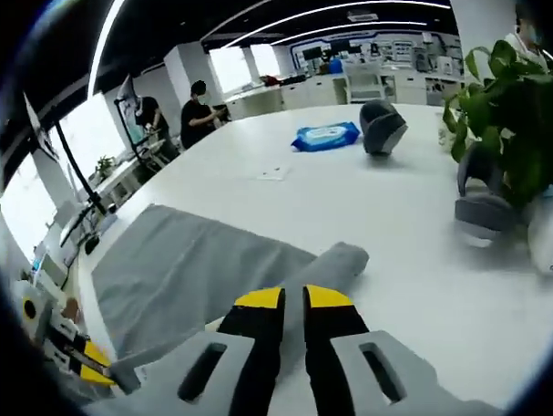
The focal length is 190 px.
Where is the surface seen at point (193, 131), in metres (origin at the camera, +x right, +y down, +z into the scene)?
(-1.045, -0.934, 2.115)

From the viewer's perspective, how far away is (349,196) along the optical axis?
30.4 centimetres

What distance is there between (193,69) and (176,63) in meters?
0.50

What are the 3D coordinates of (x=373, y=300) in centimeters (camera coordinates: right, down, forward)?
(10.2, 10.1, 17.1)

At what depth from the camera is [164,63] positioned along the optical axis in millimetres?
3343

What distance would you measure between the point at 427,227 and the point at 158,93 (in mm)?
5440

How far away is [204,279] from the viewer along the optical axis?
0.26 metres

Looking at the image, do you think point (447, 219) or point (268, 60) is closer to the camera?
point (447, 219)

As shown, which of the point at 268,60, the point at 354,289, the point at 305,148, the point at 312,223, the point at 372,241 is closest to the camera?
the point at 354,289

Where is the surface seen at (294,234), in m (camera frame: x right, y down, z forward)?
(0.026, 0.039, 0.280)

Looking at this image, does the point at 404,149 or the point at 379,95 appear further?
the point at 379,95

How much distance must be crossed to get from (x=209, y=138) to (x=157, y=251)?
2.599ft

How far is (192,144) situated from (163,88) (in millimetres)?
3230

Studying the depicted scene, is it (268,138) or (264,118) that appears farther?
(264,118)

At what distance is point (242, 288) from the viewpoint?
0.23m

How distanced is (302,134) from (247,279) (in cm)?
40.7

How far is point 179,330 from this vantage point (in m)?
0.20

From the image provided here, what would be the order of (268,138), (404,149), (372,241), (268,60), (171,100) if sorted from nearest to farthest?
(372,241) < (404,149) < (268,138) < (171,100) < (268,60)

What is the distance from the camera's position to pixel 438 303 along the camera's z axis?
0.435 feet

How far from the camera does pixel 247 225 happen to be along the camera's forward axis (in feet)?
1.07

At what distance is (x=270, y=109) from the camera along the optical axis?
3.25m

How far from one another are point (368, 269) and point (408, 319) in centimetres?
8.0

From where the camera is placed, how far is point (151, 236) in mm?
392
